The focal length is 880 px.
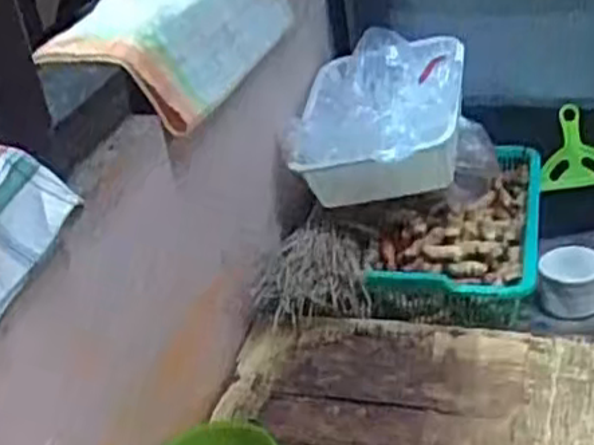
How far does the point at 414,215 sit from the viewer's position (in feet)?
3.852

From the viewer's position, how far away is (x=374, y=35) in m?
1.361

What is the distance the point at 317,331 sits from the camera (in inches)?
41.84

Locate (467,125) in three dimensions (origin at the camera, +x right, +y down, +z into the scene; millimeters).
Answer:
(257, -147, 1318)

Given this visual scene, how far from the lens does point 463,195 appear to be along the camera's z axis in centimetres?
120.6

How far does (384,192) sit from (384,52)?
0.933 ft

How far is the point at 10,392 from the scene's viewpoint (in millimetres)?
640

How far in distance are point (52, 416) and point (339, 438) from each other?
1.065 feet

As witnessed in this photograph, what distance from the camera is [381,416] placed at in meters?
0.928

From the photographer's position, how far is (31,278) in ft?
2.096

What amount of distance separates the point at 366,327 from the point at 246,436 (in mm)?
260

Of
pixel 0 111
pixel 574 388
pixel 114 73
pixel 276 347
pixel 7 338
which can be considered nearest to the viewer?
pixel 7 338

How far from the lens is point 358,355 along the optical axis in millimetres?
1019

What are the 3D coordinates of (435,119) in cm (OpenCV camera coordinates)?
(17.3, -12.9, 110.1)

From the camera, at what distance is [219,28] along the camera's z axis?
1.031m

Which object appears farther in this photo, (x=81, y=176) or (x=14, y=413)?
(x=81, y=176)

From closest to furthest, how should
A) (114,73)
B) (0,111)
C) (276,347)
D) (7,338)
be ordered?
(7,338) → (0,111) → (114,73) → (276,347)

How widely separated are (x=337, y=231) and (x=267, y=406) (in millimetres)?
313

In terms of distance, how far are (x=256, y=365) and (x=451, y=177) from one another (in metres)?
0.373

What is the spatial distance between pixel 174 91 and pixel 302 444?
375 millimetres

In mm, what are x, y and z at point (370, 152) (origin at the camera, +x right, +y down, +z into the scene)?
(93, -88, 1109)

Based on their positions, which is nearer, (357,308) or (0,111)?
(0,111)

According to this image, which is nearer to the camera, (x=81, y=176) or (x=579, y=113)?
(x=81, y=176)
